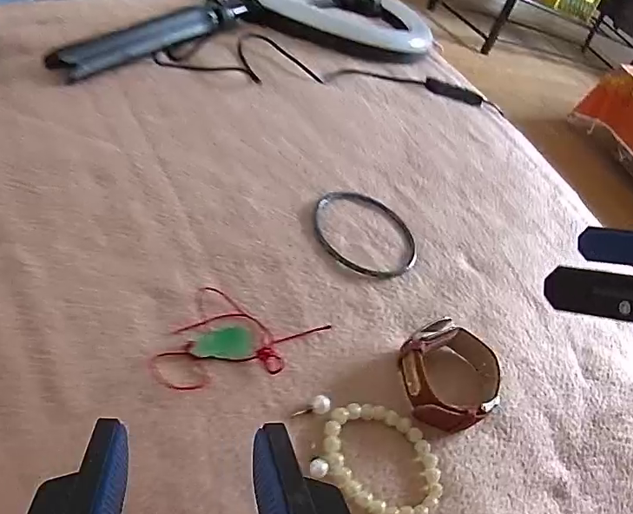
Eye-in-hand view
Nearer to camera: the spot at <578, 75>, or the brown watch at <450, 378>?
(A) the spot at <578, 75>
(B) the brown watch at <450, 378>

B

Nearer to camera: the spot at <536, 146>, or the spot at <148, 241>?
(A) the spot at <536, 146>
(B) the spot at <148, 241>

B

Nearer to camera: the spot at <303, 319>, or the spot at <319, 108>?
(A) the spot at <303, 319>
(B) the spot at <319, 108>

A

Nearer to camera: the spot at <140, 197>, or the pink blanket at <10, 239>?
(A) the spot at <140, 197>
(B) the pink blanket at <10, 239>

B

i need the depth for the spot at <31, 472>
(A) 17.1 centimeters
(B) 43.0 centimeters
(C) 27.1 centimeters
(D) 10.7 centimeters

A

